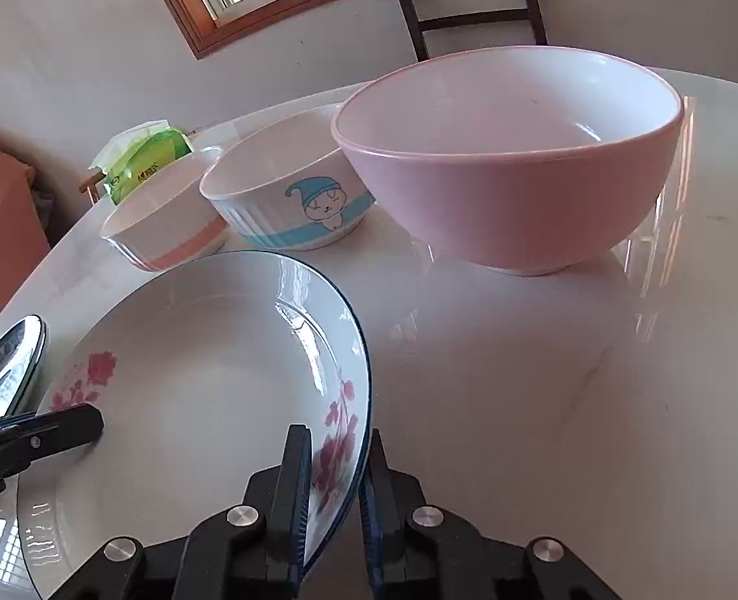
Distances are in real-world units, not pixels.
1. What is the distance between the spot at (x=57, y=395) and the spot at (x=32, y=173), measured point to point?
241.0 centimeters
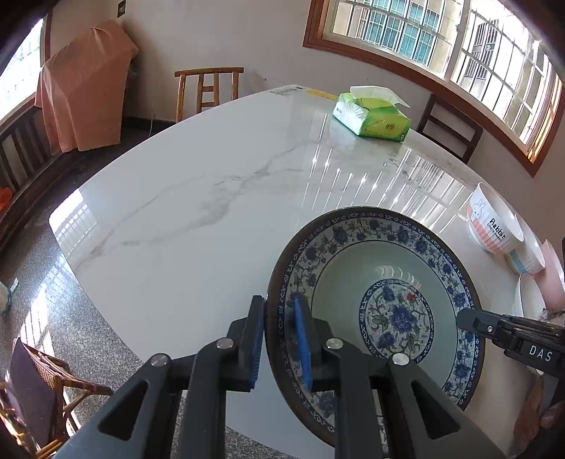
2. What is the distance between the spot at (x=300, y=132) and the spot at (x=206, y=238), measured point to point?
23.6 centimeters
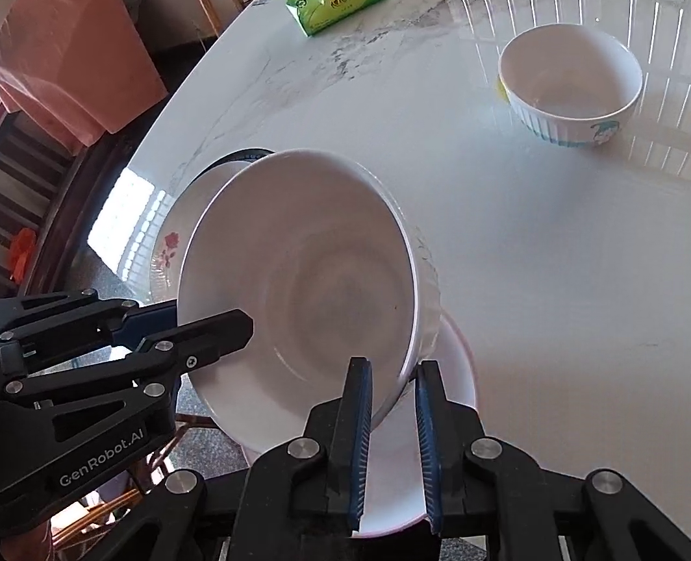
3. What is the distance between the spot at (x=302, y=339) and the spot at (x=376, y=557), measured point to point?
33.6 centimeters
